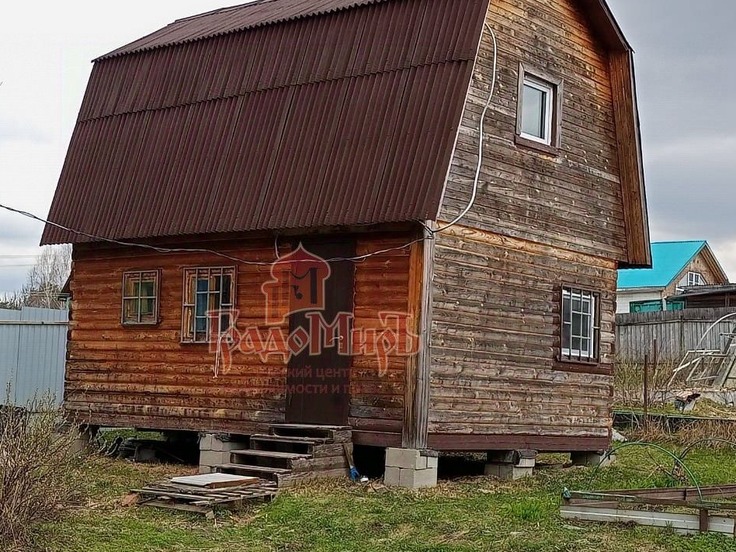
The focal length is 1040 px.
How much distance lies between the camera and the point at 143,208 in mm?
15466

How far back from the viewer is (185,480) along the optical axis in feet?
37.9

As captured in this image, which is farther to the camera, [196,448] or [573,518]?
[196,448]

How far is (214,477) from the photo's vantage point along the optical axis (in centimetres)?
1171

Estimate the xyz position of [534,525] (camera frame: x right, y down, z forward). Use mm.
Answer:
(1648, 2467, 10233)

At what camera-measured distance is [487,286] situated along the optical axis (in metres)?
14.0

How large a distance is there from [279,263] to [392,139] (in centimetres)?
249

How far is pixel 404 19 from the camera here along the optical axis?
1397 cm

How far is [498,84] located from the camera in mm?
14140

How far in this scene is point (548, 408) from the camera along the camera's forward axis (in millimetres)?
15061

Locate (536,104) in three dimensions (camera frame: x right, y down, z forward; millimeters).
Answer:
(2433, -2473, 15155)

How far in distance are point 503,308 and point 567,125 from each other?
3.12 metres

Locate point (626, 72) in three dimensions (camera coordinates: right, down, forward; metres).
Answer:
(4.00, -3.14, 16.30)

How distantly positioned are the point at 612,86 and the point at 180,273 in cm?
736

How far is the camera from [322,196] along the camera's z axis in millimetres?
13527

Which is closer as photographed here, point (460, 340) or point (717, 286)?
point (460, 340)

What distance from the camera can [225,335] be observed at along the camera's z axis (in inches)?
582

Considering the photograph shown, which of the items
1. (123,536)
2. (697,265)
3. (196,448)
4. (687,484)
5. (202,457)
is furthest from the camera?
(697,265)

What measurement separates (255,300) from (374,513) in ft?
14.8

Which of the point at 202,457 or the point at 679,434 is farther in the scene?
the point at 679,434

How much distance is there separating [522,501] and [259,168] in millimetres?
5861

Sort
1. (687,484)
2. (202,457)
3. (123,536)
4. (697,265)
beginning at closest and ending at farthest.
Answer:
(123,536), (687,484), (202,457), (697,265)

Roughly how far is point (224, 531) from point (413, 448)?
11.1 feet
